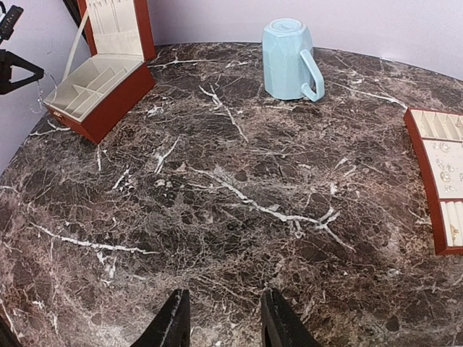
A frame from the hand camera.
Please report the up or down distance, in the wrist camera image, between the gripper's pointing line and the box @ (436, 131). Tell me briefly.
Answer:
Move 1.2 inches up.
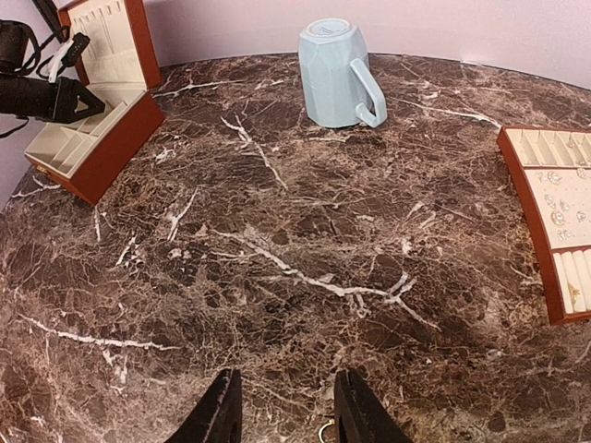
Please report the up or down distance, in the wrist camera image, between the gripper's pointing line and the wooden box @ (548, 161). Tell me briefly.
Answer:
Move 1.5 inches up.
